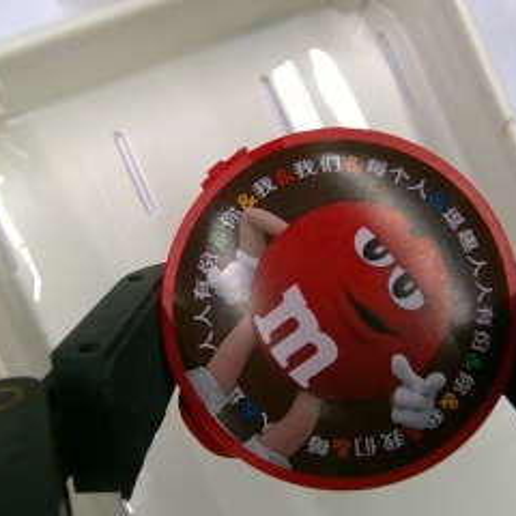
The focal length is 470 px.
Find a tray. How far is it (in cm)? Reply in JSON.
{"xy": [39, 147], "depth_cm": 18.0}
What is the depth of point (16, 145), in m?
0.178
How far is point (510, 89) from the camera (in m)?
0.215
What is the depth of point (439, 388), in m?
0.081
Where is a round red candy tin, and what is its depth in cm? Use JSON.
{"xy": [340, 295], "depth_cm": 8.0}
